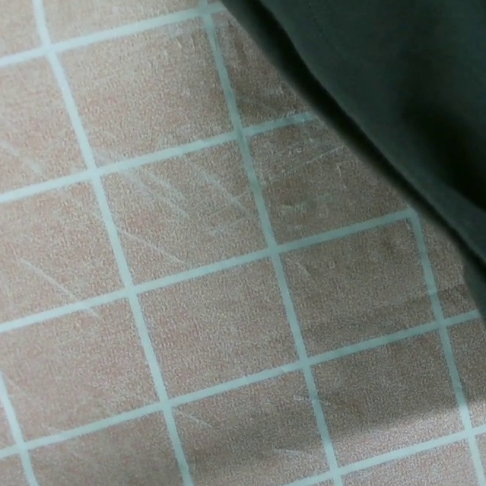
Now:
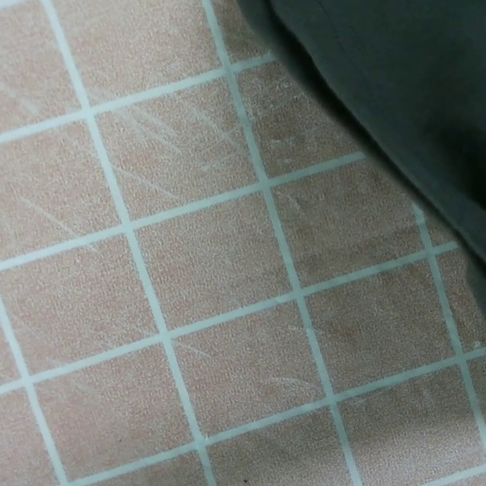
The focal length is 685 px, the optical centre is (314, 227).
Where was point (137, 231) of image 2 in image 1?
[140, 296]
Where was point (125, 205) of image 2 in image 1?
[128, 269]
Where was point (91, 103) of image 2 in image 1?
[97, 164]
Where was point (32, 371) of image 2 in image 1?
[27, 437]
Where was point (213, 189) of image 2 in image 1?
[220, 254]
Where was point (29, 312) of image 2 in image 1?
[25, 377]
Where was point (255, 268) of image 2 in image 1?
[260, 335]
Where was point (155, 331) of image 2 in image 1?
[155, 399]
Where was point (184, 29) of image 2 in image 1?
[196, 91]
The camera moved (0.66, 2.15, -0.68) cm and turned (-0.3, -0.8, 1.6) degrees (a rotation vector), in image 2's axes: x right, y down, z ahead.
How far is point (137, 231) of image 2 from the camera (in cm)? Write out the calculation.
Same point in image 1: (140, 296)
Lens distortion: small
With the camera's turn undone = (140, 296) rotated by (0.3, 0.8, -1.6) degrees = (152, 297)
Parallax in y = 297 − 231 = 66 px
Pixels from centre = 297 − 227 = 70 px
Depth = (focal length × move down − pixels from centre × move ahead) ÷ parallax = (685 × 2.15 − 70 × (-0.68)) ÷ 66 = (1472.75 − (-47.6)) ÷ 66 = 1520.35 ÷ 66 = 23.0 cm
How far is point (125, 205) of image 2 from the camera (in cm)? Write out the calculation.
Same point in image 1: (128, 269)
Lens distortion: small
With the camera's turn undone = (128, 269) rotated by (0.3, 0.8, -1.6) degrees = (139, 270)
Parallax in y = 270 − 205 = 65 px
Pixels from centre = 270 − 227 = 43 px
Depth = (focal length × move down − pixels from centre × move ahead) ÷ parallax = (685 × 2.15 − 43 × (-0.68)) ÷ 65 = (1472.75 − (-29.24)) ÷ 65 = 1501.99 ÷ 65 = 23.1 cm
